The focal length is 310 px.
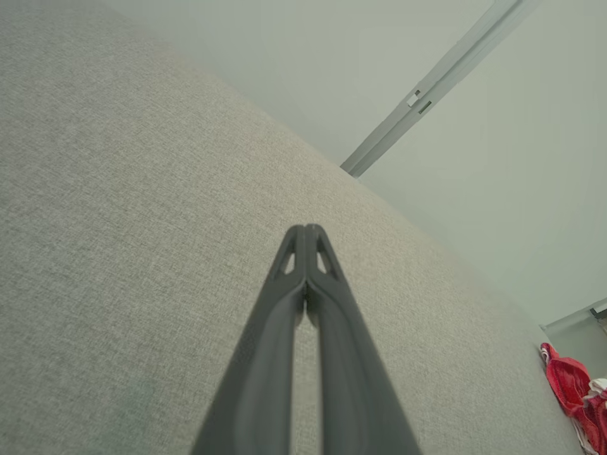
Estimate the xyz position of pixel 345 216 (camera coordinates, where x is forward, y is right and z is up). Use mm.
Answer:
(369, 51, 14)

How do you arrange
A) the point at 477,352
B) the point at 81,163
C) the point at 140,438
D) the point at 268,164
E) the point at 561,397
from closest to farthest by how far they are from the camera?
the point at 140,438
the point at 81,163
the point at 268,164
the point at 477,352
the point at 561,397

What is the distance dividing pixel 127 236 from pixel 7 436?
0.109 m

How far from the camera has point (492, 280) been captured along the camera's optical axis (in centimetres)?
104.8

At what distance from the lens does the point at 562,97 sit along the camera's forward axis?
2.247 ft

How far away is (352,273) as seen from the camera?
306 millimetres

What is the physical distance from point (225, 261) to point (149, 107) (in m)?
0.166

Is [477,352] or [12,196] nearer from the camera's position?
[12,196]

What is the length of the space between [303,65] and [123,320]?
67.1cm

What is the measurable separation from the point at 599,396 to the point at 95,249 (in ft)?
2.108

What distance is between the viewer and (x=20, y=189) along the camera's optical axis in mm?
166

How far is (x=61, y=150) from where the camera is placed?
195 millimetres

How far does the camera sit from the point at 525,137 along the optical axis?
74.8 cm

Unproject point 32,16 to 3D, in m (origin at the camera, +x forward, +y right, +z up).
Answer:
(0.263, -0.255, 0.199)

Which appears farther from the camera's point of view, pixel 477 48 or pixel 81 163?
pixel 477 48

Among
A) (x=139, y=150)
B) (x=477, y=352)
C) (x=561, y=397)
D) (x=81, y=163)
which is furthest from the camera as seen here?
(x=561, y=397)

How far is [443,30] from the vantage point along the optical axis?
61.9cm

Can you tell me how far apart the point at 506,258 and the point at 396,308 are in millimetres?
875

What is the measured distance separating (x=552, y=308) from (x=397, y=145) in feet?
2.925

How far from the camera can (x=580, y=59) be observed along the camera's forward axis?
2.079 ft

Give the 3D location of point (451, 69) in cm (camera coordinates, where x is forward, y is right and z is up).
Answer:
(67.2, 32.8, 35.1)

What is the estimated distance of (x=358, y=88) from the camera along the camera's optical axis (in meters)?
0.704

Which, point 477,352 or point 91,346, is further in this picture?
point 477,352
